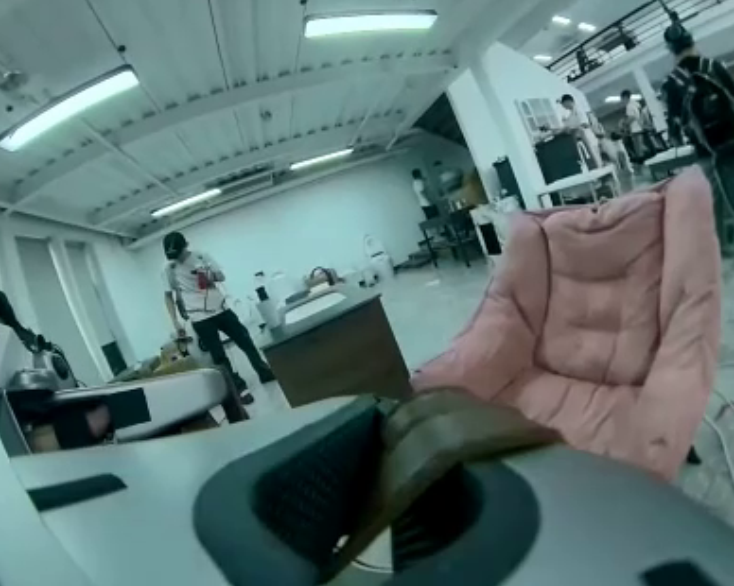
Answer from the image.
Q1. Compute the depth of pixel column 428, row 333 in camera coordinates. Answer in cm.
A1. 241.1 cm

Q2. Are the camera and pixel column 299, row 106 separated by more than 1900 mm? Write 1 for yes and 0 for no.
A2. 1

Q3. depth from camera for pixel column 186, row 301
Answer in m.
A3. 2.221 m

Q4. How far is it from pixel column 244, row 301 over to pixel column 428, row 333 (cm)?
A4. 321.2 cm

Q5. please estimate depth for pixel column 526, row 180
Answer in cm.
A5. 283.2 cm

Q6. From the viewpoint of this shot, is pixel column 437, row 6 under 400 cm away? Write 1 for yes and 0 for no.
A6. 1

